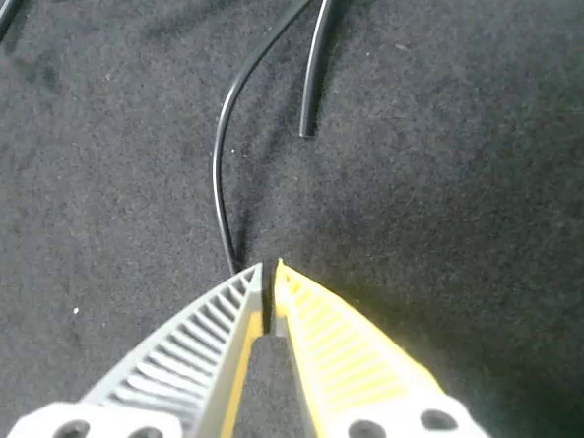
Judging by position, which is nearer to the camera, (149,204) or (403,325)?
(403,325)

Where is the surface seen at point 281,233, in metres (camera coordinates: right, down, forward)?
(-0.003, 0.005, 0.144)

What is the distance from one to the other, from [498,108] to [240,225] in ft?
0.277

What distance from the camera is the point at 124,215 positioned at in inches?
6.59

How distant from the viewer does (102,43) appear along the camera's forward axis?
167 millimetres

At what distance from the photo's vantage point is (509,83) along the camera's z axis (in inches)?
4.81

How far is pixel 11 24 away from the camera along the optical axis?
184 mm

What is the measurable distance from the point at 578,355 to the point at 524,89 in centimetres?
7.2

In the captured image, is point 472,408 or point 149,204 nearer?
point 472,408

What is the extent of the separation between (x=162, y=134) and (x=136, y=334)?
7.4 centimetres

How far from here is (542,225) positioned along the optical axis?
12.1 centimetres

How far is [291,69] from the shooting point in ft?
0.465

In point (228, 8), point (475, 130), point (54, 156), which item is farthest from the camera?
point (54, 156)

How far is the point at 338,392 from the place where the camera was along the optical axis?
0.085 m

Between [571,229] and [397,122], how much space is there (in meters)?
0.054

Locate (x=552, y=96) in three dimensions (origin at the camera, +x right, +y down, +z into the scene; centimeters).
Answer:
(6.9, -3.2, 11.9)

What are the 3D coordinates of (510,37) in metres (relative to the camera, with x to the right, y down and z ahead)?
(0.059, -0.049, 0.122)

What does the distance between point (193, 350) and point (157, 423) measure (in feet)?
0.075

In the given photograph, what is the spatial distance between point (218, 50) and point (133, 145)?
47 millimetres

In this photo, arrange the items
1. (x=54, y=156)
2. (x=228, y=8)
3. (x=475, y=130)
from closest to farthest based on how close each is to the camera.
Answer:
(x=475, y=130)
(x=228, y=8)
(x=54, y=156)

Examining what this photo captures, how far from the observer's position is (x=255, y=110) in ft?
0.479

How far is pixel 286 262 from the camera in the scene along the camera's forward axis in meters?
0.145

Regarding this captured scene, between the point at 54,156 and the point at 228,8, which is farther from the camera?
the point at 54,156
